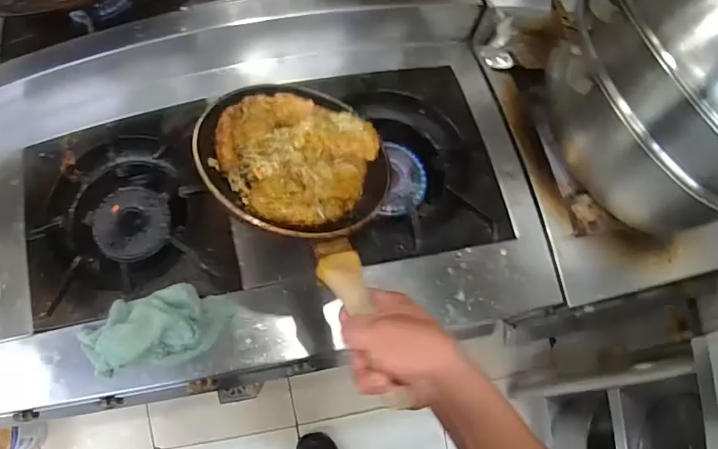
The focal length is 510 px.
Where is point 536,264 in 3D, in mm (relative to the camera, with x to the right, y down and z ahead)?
(261, 48, 719)

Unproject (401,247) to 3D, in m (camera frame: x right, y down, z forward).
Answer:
(0.058, 0.031, 0.697)

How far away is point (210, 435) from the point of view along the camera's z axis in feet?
3.980

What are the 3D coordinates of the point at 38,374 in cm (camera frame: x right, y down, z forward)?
(-46.5, 20.8, 61.7)

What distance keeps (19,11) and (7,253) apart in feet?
1.202

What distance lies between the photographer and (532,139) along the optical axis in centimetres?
81.0

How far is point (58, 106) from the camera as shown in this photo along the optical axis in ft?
2.311

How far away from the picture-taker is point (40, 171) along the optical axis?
66.3 cm

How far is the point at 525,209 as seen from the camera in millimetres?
749

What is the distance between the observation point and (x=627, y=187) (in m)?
0.724

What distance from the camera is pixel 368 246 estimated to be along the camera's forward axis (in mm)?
689

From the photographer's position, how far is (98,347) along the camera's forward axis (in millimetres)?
565

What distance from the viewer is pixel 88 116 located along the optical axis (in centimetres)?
72.9
